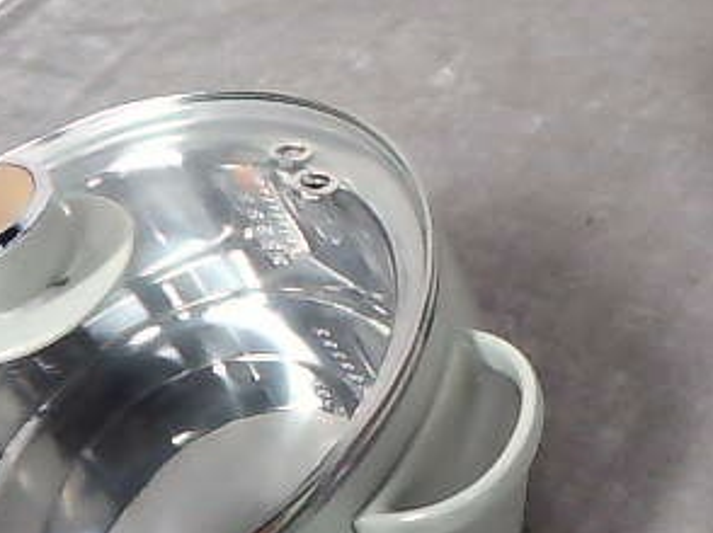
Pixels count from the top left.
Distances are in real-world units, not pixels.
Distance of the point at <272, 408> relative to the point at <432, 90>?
257 mm
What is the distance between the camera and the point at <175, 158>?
432 mm
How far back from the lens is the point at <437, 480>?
313 mm
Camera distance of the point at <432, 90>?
648 mm
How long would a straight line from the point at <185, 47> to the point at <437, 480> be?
530 mm
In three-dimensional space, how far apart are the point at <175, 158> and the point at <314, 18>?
345 mm
